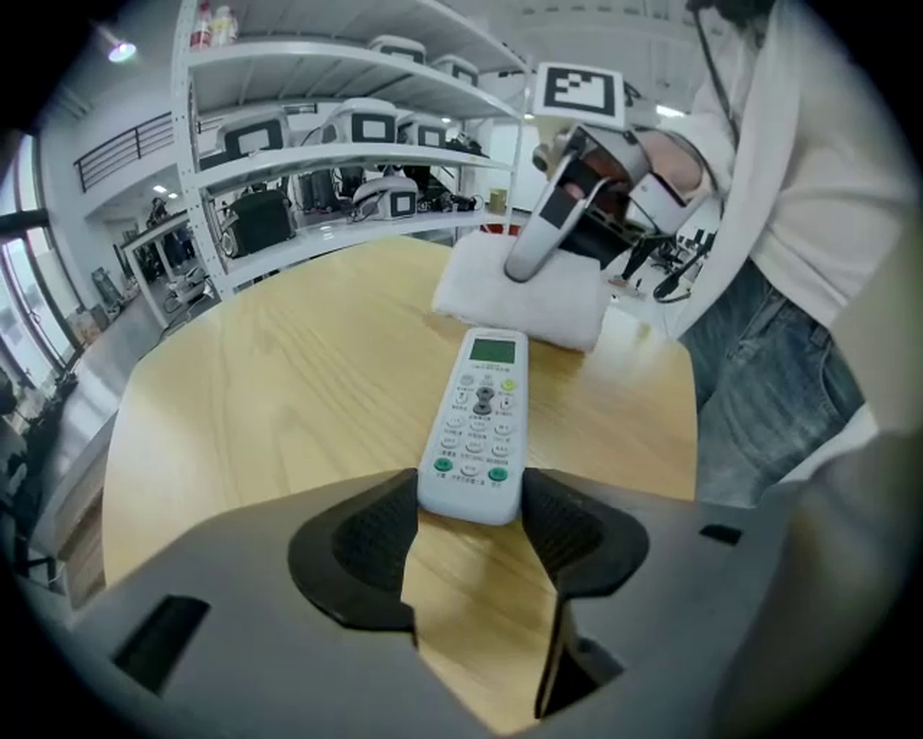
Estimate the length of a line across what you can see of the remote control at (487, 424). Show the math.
True span: about 4.6 cm
Edges: (436, 417), (527, 431)
Apparent span = sqrt((527 - 436)^2 + (431 - 417)^2) = 92 px
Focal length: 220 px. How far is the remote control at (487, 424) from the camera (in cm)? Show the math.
Depth = focal length * true span / apparent span = 220 * 4.6 / 92 = 11.0 cm
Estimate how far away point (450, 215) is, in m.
1.345
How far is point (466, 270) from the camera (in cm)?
18.4
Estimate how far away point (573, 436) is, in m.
0.128
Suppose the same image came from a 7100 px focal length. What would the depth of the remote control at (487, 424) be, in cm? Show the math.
Depth = focal length * true span / apparent span = 7100 * 4.6 / 92 = 355.0 cm
